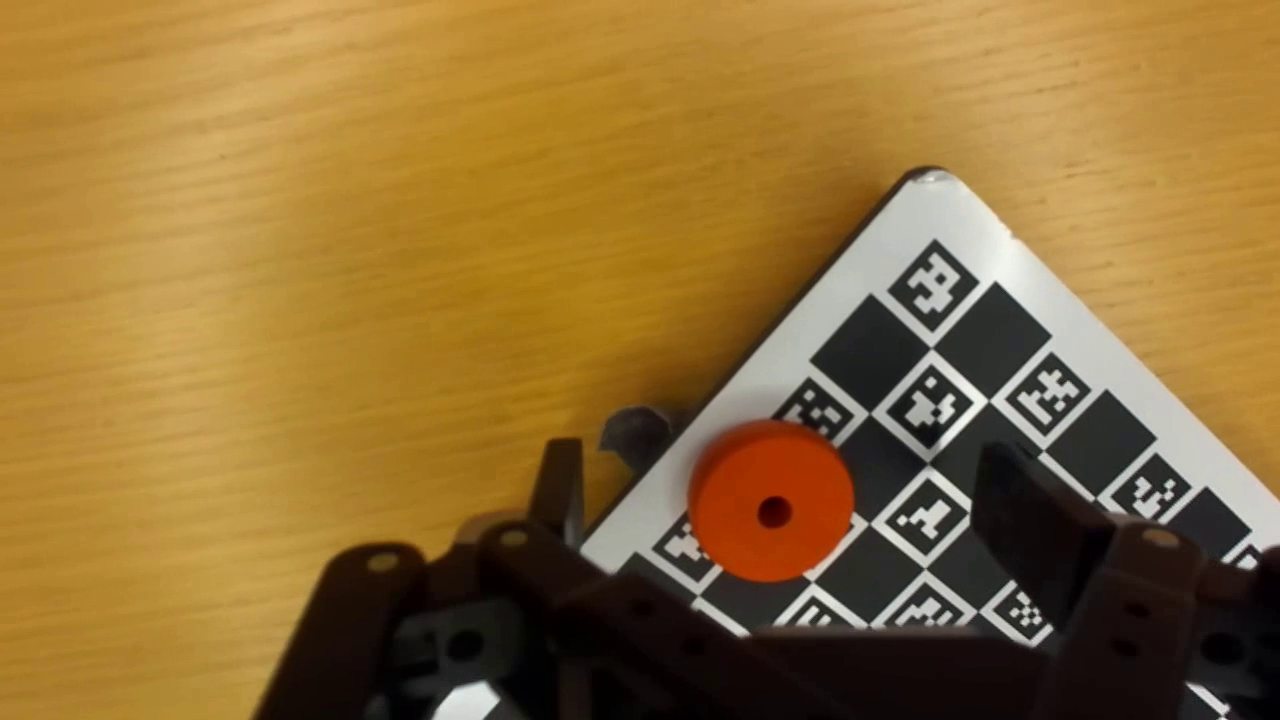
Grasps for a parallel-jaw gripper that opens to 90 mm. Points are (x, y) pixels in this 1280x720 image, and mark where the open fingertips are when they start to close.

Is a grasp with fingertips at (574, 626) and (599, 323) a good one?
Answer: No

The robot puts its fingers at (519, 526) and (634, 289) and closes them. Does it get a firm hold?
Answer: No

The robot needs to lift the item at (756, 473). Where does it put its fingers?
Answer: [[651, 551], [881, 433]]

